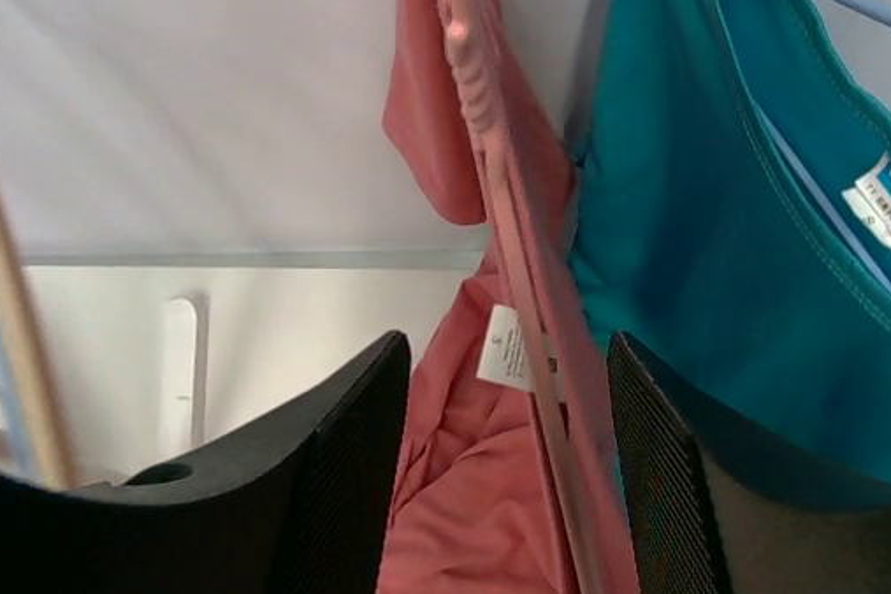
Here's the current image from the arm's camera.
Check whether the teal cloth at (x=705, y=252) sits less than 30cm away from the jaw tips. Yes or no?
Yes
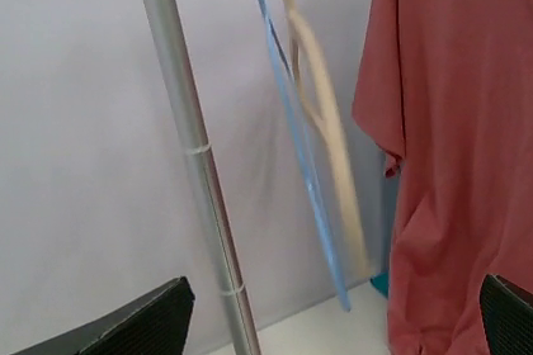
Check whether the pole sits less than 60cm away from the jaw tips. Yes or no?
Yes
